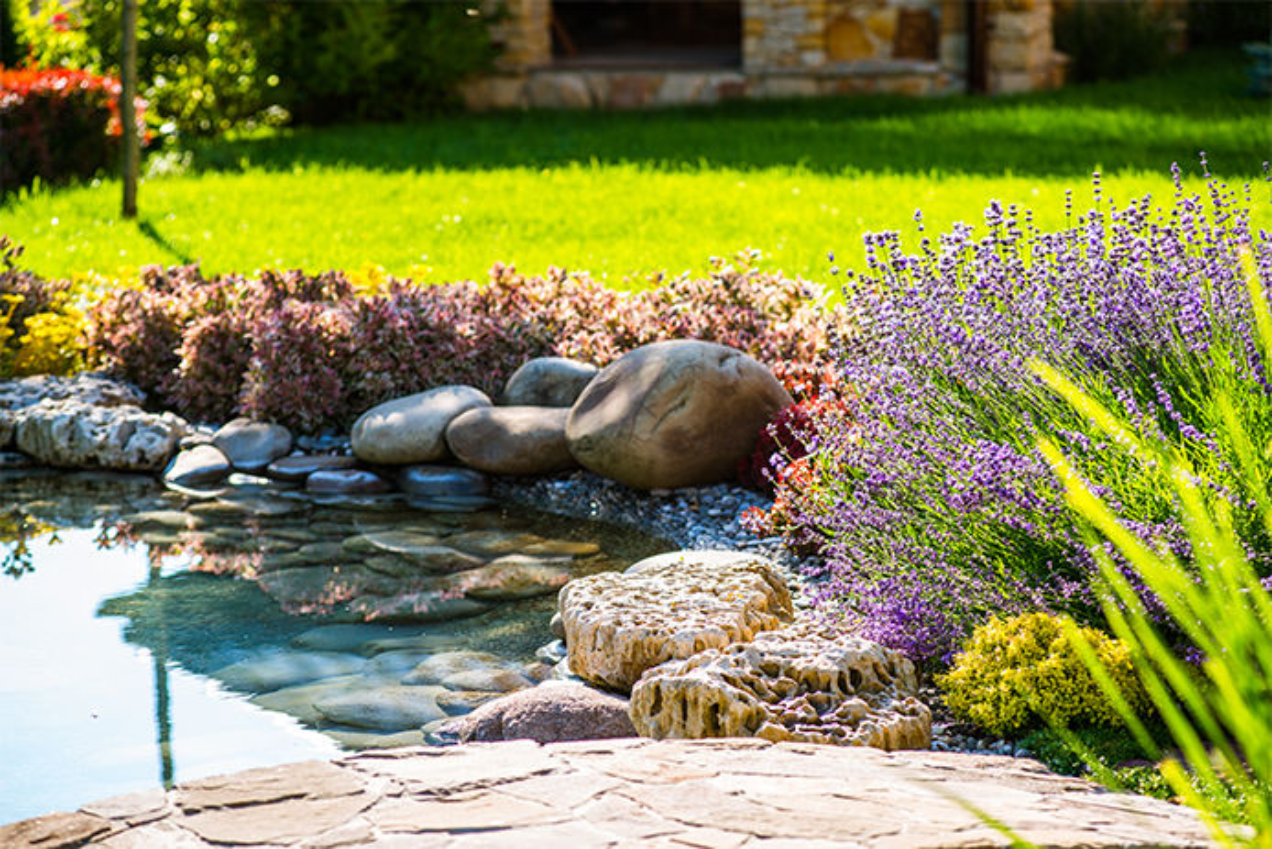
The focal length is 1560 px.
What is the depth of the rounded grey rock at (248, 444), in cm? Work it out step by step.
Edge pixels: (213, 437), (291, 450)
Real span ≈ 36.5 cm
Apparent span = sqrt((291 - 213)^2 + (450 - 437)^2) = 79 px
Depth = focal length * real span / apparent span = 1560 * 36.5 / 79 = 720.8 cm
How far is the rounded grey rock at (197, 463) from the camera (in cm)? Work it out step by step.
Edge pixels: (162, 476), (231, 464)
Real span ≈ 31.4 cm
Apparent span = sqrt((231 - 162)^2 + (476 - 464)^2) = 70 px
Depth = focal length * real span / apparent span = 1560 * 31.4 / 70 = 699.8 cm
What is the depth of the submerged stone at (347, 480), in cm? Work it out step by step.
Edge pixels: (305, 485), (390, 485)
Real span ≈ 37.5 cm
Apparent span = 390 - 305 = 85 px
Depth = focal length * real span / apparent span = 1560 * 37.5 / 85 = 688.2 cm
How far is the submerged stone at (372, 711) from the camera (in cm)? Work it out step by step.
Edge pixels: (315, 709), (442, 709)
Real span ≈ 36.7 cm
Apparent span = 442 - 315 = 127 px
Depth = focal length * real span / apparent span = 1560 * 36.7 / 127 = 450.8 cm
